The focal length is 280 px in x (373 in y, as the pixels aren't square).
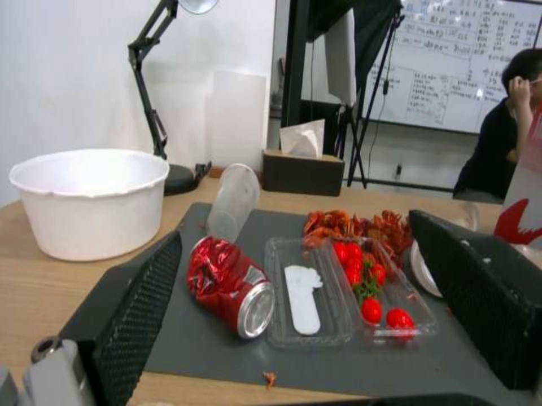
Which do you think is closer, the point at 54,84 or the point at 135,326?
the point at 135,326

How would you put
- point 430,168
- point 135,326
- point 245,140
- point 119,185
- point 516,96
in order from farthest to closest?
point 430,168 > point 516,96 > point 245,140 > point 119,185 > point 135,326

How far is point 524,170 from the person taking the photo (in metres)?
0.56

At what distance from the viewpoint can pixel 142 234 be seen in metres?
0.47

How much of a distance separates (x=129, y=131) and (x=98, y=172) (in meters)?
0.34

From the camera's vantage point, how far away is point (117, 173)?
0.58m

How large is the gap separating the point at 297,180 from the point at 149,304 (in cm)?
70.4

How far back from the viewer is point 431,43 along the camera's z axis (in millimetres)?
2411

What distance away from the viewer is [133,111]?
85.0cm

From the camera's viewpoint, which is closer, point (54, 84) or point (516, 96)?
point (54, 84)

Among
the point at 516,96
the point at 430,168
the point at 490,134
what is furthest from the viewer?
the point at 430,168

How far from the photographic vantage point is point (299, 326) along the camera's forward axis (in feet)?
1.14

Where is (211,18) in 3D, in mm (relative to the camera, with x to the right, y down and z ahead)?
(-167, -401, 781)

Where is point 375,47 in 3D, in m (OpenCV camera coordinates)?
(0.526, -0.590, 1.360)

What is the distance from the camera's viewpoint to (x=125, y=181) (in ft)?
1.91

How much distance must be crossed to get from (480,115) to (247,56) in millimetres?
2717

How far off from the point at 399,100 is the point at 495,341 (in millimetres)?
2814

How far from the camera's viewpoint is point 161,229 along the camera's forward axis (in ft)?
1.77

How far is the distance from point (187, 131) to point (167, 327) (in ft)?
2.02

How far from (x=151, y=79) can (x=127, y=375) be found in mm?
876

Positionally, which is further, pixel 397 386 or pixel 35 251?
pixel 35 251

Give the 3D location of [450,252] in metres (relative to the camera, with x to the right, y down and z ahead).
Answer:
(0.064, 0.012, 0.096)

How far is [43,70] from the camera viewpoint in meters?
0.83
